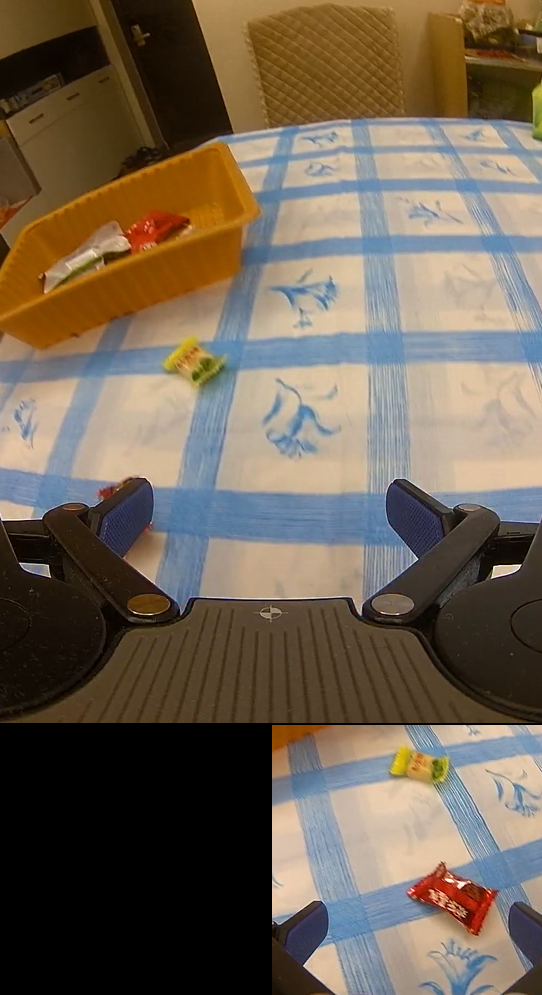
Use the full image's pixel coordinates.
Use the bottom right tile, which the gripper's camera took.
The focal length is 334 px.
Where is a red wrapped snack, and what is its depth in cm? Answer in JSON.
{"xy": [453, 898], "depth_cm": 21.2}
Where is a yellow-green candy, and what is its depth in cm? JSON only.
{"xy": [419, 765], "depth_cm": 27.3}
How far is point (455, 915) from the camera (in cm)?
21.0
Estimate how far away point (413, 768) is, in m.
0.270
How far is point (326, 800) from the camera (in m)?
0.254
